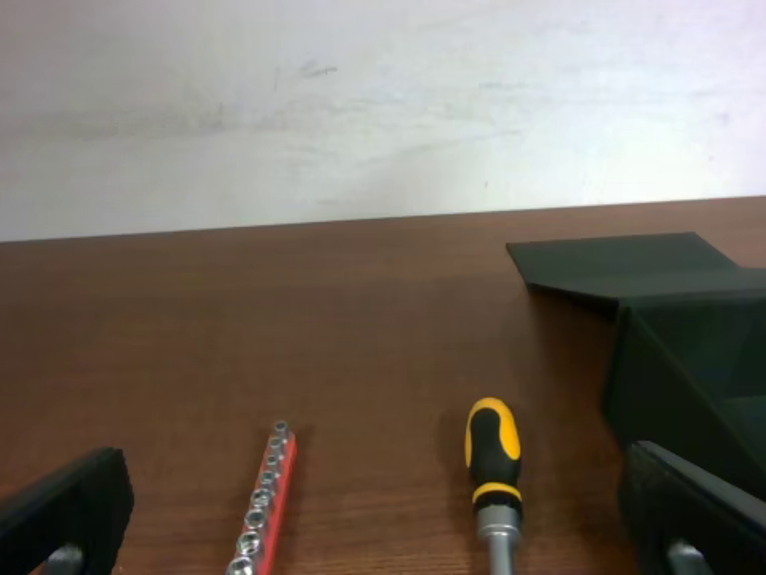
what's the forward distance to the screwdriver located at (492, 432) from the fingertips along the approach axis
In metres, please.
approx. 0.153 metres
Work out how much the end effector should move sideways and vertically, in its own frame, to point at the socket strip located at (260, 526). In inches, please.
2.2 inches to the left; 5.6 inches down
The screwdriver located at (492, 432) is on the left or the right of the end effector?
right
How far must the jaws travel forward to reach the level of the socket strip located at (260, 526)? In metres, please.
approx. 0.105 metres
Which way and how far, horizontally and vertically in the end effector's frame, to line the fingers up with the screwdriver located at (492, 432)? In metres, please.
0.064 metres to the right; 0.126 metres down
